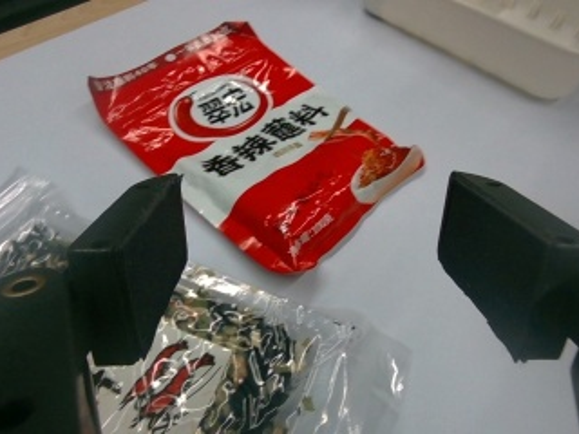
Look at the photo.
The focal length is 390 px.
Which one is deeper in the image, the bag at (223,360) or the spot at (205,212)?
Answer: The spot at (205,212).
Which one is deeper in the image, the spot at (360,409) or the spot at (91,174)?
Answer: The spot at (91,174).
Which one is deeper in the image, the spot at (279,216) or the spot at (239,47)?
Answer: The spot at (239,47).
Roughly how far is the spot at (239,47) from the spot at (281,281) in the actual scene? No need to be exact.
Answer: Roughly 0.22 meters.
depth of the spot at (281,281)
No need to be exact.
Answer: Roughly 0.23 meters.
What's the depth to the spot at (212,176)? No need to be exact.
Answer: Roughly 0.25 meters.
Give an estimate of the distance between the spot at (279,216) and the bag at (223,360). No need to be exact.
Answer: Roughly 0.08 meters.
